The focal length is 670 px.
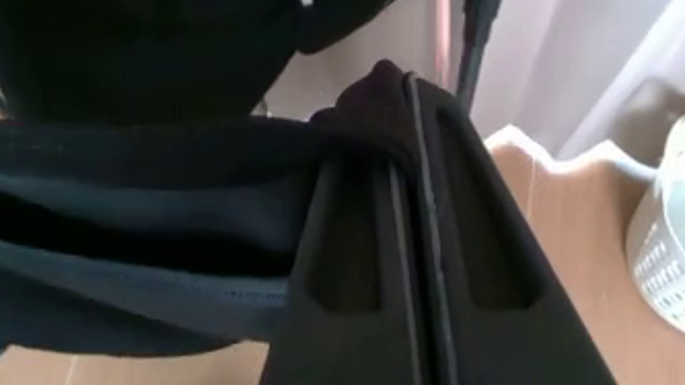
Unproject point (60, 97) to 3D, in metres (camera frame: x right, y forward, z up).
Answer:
(-0.245, 0.580, 0.083)

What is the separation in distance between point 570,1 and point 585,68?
0.458ft

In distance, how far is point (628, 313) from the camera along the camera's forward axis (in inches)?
51.60

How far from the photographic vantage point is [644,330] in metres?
1.298

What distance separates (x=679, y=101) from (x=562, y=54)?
9.21 inches

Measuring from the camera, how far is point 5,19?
1.590 ft

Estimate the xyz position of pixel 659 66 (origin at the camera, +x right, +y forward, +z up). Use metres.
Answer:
(0.512, 1.067, 0.203)

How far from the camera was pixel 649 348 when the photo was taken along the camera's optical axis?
1.287 m

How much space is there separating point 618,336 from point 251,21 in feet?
3.252

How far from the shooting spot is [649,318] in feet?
4.281

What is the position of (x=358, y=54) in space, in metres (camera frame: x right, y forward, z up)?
(0.028, 1.135, 0.236)

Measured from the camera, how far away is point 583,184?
55.19 inches

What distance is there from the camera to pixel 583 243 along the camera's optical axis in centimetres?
136.2

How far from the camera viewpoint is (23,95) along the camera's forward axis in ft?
1.850

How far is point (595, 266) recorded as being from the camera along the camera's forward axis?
1344 mm
